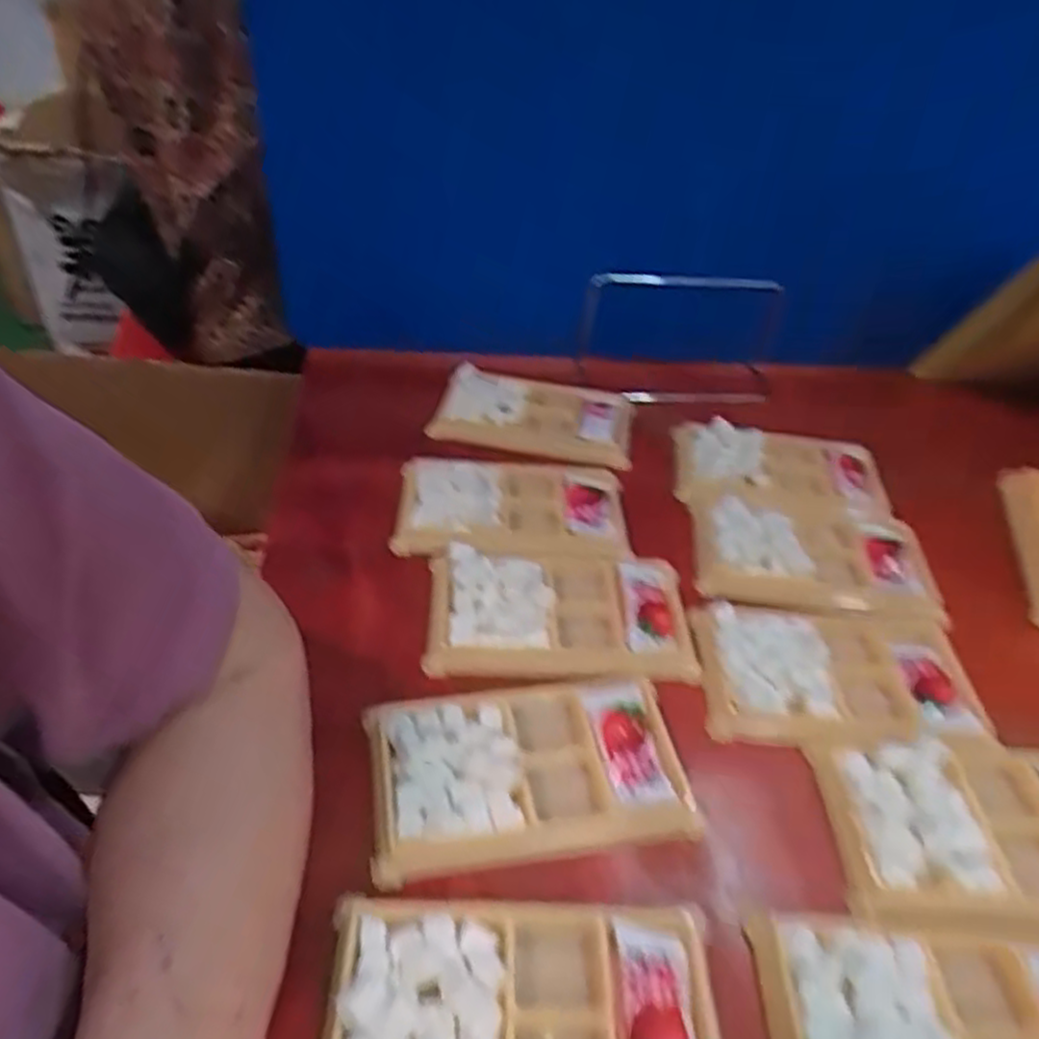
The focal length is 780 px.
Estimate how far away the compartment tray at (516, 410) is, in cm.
55.1
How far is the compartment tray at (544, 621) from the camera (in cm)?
40.7
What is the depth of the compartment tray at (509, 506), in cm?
47.1
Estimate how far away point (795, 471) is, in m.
0.522
